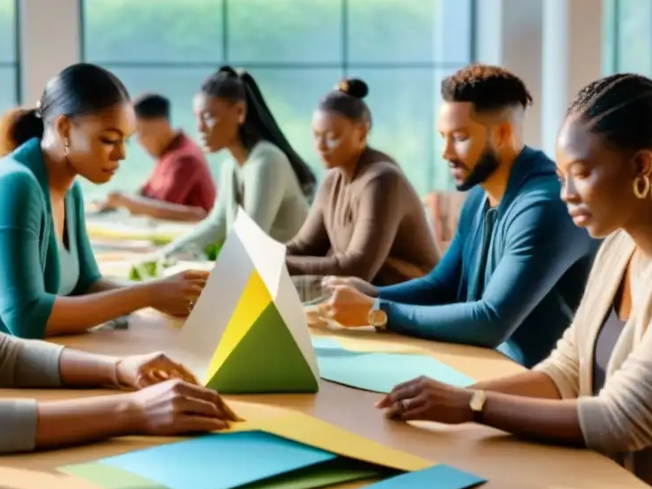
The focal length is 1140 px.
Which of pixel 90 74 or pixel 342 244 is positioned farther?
pixel 342 244

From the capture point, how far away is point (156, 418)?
5.20 feet

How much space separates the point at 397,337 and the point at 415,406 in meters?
0.70

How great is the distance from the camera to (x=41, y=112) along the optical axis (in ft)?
8.47

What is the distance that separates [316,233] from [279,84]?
5.24 metres

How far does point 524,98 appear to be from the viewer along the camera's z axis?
8.21 ft

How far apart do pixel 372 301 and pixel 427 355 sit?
27 centimetres

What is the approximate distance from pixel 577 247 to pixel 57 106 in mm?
1156

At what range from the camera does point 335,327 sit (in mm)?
2422

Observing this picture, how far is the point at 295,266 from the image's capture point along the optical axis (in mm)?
3213

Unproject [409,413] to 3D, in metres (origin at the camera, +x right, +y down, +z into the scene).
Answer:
(0.12, 0.24, 1.65)

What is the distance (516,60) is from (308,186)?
3.41 meters

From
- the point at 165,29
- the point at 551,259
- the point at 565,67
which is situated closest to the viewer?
the point at 551,259

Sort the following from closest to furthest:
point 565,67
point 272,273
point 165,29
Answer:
point 272,273, point 565,67, point 165,29

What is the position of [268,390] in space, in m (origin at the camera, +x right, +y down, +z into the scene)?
(-0.09, 0.24, 1.87)

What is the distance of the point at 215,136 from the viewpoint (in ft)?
13.4

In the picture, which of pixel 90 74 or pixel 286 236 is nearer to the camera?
pixel 90 74

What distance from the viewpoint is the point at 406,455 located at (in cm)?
150

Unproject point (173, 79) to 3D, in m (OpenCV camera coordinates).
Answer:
(-1.11, -1.20, 8.21)

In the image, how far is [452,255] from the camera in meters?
2.69

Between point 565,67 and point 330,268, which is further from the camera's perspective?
point 565,67

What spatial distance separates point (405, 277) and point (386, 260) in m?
0.08

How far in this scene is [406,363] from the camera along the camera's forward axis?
6.81ft
